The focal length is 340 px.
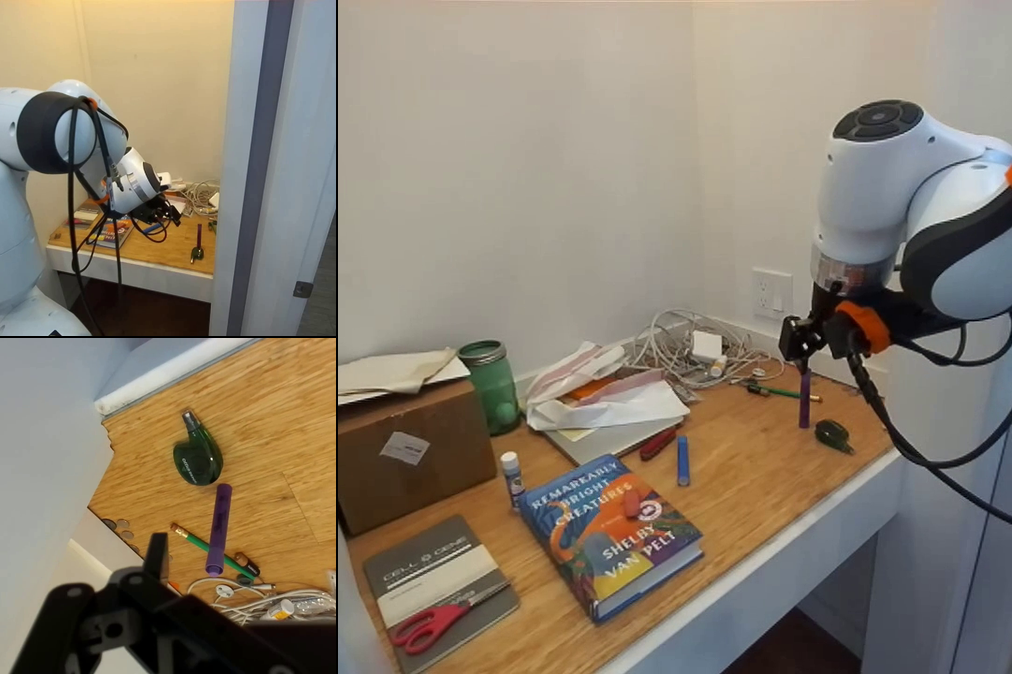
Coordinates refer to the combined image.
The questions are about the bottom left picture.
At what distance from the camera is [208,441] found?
352mm

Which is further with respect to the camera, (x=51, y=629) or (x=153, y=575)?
(x=153, y=575)

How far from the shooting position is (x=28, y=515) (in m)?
0.28

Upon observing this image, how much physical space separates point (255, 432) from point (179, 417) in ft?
0.26

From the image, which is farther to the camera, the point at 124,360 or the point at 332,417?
the point at 124,360

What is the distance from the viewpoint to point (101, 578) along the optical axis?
0.47 metres

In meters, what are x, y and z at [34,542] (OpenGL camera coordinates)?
(-0.103, -0.029, -0.277)

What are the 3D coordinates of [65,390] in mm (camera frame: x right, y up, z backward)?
(-101, 116, -352)

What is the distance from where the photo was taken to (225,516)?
0.36 meters

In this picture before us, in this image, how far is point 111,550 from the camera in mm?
486

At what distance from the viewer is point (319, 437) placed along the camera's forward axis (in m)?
0.33

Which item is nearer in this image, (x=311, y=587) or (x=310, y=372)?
(x=310, y=372)

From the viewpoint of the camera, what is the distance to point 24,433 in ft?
0.98

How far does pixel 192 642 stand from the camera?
8.3 cm

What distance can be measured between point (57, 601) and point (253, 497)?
32.8 centimetres

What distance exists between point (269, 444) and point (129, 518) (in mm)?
218

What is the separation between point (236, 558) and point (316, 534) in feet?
0.37
